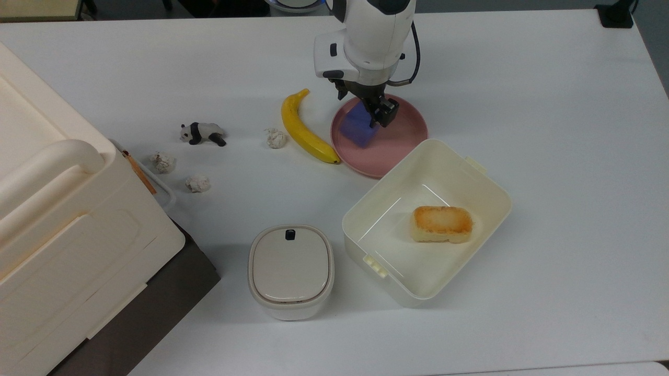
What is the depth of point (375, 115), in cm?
83.6
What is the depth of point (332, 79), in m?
0.852
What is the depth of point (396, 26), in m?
0.586
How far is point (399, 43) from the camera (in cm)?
62.8
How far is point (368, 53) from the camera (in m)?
0.640
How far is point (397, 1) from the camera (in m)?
0.563
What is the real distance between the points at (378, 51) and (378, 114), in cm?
22.3
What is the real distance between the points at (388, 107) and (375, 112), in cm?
4.3
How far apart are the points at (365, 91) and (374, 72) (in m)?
0.070
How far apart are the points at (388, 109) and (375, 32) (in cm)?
21.0
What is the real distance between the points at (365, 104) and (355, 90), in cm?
6.4
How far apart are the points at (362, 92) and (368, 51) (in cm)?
12.2
